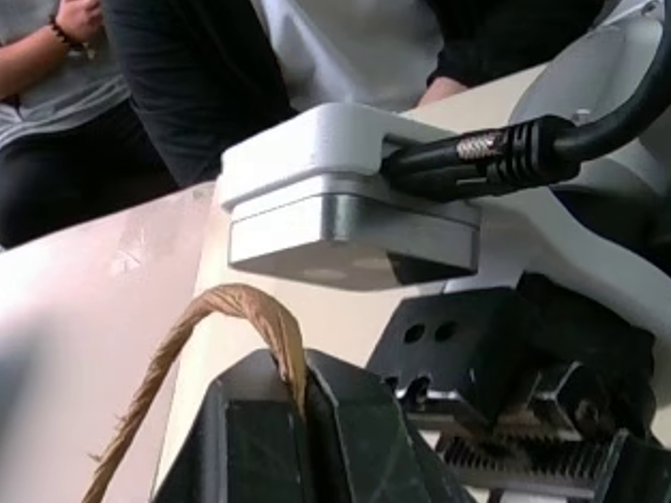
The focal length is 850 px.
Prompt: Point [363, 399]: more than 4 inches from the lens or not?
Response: no

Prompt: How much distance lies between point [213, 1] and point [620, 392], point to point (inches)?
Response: 32.2 inches

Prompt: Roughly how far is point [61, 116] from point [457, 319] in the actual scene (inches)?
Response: 47.3 inches

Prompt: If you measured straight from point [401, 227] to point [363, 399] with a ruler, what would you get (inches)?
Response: 3.1 inches

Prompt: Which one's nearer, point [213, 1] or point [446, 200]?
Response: point [446, 200]

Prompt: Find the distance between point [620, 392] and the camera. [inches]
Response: 6.9 inches

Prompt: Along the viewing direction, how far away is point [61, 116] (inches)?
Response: 50.3 inches

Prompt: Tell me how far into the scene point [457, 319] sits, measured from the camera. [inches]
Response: 7.1 inches

